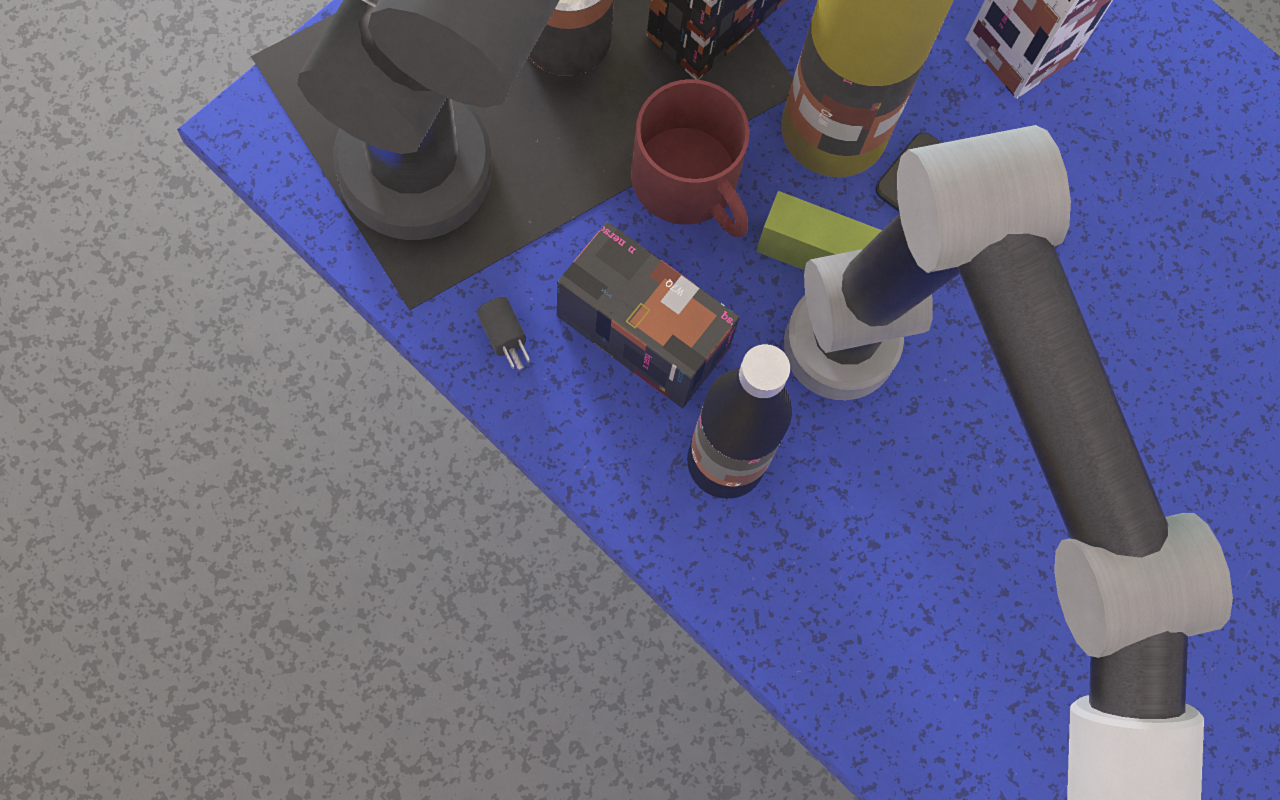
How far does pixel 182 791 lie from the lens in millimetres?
1777

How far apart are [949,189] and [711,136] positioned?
0.474 meters

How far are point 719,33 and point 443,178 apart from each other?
0.245m

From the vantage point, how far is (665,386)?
3.983ft

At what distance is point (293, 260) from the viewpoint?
196.2 centimetres

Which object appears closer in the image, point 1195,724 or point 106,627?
point 1195,724

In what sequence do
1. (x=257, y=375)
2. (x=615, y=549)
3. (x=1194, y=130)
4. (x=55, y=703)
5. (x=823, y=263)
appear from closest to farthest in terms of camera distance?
(x=823, y=263) < (x=615, y=549) < (x=1194, y=130) < (x=55, y=703) < (x=257, y=375)

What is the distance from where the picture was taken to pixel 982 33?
4.297ft

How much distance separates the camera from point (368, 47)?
3.407 ft

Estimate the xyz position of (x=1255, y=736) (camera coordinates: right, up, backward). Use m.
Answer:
(0.453, -0.248, -1.185)

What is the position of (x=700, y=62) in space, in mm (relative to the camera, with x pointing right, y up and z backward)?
(48, 269, -1281)

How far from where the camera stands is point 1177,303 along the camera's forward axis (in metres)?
1.281

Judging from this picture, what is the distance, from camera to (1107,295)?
1280 millimetres

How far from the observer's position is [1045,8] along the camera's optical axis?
1214 millimetres

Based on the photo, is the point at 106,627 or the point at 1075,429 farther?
the point at 106,627

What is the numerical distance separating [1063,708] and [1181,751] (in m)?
0.311

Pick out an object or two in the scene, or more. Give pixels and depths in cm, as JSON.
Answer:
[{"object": "block", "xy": [809, 232], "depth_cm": 122.6}, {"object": "charger", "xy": [503, 329], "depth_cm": 120.9}]

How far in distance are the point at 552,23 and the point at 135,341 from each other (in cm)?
90.5
